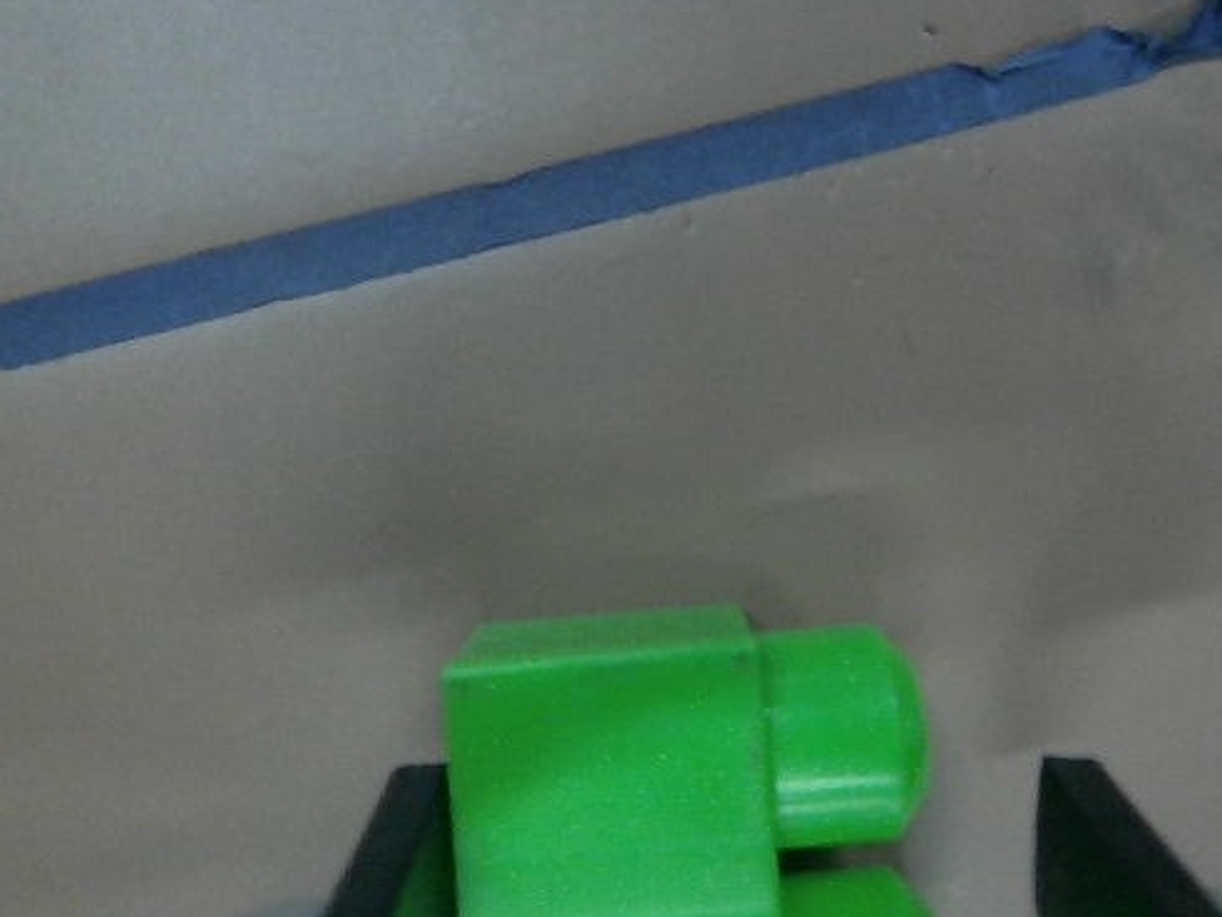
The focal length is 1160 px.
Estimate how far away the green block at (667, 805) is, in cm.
13.9
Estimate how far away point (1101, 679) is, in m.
0.168
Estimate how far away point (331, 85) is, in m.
0.173
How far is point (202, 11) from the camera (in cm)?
17.4
